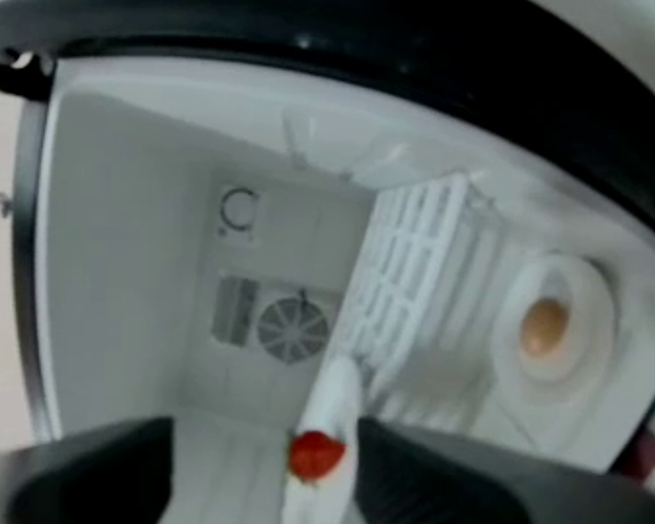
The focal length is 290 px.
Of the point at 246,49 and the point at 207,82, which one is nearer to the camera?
the point at 246,49

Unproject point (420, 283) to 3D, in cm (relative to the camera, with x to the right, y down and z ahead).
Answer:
(4.9, 1.1, 15.6)

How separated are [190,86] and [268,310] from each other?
0.859ft

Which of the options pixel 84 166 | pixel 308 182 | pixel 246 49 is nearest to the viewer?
pixel 246 49

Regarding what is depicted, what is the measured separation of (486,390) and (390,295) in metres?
0.251

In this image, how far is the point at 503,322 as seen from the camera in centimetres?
32.8

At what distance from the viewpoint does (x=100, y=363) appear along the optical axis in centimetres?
15.9

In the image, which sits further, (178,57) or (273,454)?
(273,454)

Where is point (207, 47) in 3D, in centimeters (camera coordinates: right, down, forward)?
(-3.0, -6.2, 6.9)

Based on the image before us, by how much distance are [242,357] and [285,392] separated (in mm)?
73

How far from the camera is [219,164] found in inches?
11.26

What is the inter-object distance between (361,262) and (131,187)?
0.686 ft

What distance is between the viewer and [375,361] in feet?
0.604

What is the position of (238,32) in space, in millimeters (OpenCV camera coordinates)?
(-17, -54, 57)

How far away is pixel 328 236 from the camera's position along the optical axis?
320 mm

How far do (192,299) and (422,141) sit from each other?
29.5 centimetres

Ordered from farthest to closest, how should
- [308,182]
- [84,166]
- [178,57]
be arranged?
[308,182]
[84,166]
[178,57]

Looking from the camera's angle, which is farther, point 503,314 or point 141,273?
point 503,314

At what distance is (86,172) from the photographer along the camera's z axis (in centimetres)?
11.6

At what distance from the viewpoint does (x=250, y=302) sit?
32.6cm

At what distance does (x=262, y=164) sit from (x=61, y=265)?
0.634 feet

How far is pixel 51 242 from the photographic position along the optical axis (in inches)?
4.08

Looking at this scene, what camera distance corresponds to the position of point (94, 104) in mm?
105
